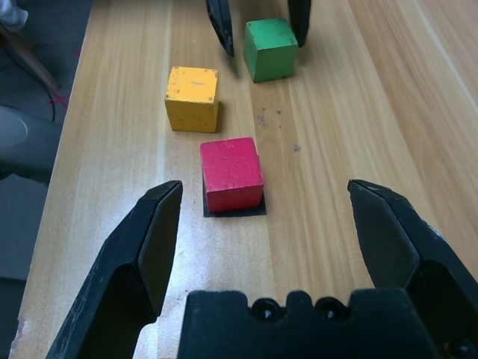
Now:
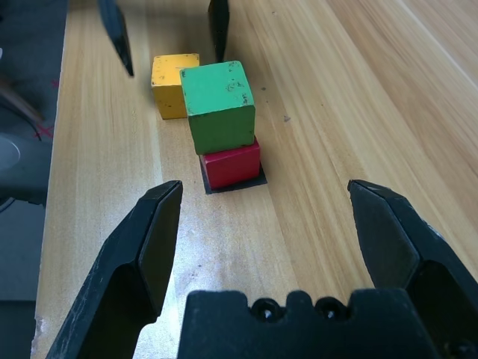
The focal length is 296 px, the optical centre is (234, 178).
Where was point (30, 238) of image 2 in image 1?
[32, 205]
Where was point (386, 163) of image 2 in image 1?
hidden
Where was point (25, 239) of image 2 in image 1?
[26, 205]
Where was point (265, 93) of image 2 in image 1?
[279, 117]
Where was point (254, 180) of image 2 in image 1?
[253, 210]
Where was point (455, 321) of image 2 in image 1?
on the gripper
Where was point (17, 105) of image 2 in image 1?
[35, 70]
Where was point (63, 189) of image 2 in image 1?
[64, 189]
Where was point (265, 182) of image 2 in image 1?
[264, 213]
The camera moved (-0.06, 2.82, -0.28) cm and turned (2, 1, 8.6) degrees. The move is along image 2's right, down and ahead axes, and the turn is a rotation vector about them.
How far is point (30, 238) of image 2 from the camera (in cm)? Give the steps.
Same point in image 1: (32, 205)
Lens distortion: small
Without the rotation = (32, 205) rotated by (-2, -1, -8.6) degrees = (30, 247)
Disparity in y = 247 - 238 = 9 px, too small to triangulate
Depth by eye ~ 102.0 cm
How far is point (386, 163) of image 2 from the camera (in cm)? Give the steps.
Same point in image 1: hidden, so can't triangulate
Depth by eye ~ 23.8 cm
